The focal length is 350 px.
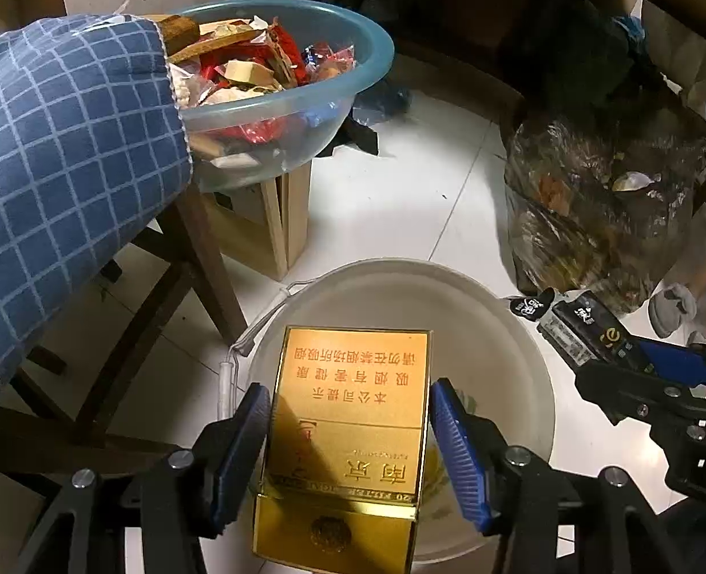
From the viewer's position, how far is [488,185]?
0.769 metres

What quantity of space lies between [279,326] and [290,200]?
22.6 cm

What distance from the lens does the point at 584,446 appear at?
0.491 metres

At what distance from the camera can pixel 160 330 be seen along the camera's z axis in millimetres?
262

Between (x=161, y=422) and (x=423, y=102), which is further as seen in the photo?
(x=423, y=102)

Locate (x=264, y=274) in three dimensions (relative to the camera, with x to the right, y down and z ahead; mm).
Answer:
(-148, -22, 576)

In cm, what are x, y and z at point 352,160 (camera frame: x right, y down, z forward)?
(-0.2, -27.9, 74.1)

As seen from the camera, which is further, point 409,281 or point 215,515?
point 409,281

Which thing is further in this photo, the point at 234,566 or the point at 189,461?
the point at 234,566

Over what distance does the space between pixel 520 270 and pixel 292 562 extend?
651 mm

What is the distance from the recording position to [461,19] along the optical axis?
748 millimetres

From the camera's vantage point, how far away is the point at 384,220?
2.185 feet

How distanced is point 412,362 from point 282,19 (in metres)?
0.491

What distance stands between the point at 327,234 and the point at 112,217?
1.773 feet

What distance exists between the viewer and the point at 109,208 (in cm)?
9.7

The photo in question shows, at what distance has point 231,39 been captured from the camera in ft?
0.990

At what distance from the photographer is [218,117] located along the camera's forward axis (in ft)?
0.660
